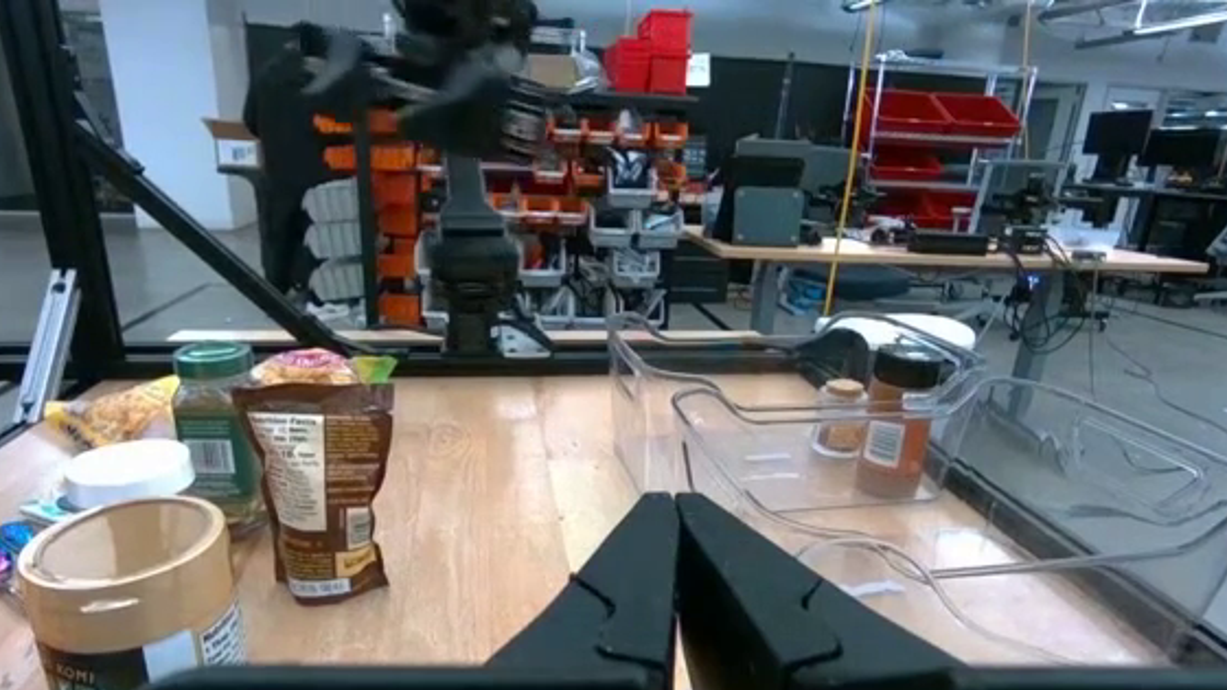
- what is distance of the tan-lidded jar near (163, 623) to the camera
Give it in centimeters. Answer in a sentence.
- From where the picture was taken, the tan-lidded jar near (163, 623) is about 22.1 cm away.
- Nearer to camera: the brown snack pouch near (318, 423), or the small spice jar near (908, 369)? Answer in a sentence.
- From the camera's viewpoint, the closer of the brown snack pouch near (318, 423) and the small spice jar near (908, 369) is the brown snack pouch.
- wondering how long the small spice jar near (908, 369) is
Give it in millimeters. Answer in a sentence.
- End to end, the small spice jar near (908, 369) spans about 109 mm.
